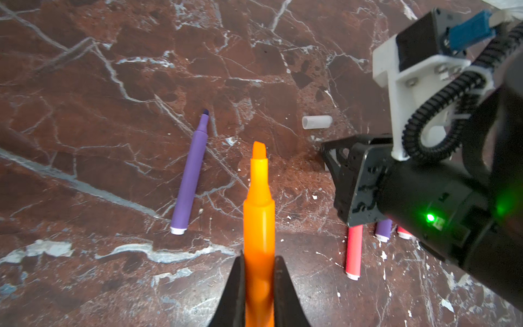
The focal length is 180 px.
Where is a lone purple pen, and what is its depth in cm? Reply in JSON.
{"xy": [191, 175], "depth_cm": 18.6}
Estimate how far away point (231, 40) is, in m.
0.230
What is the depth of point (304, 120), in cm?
23.8
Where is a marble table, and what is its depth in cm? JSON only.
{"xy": [84, 84], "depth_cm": 18.2}
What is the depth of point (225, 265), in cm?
19.6
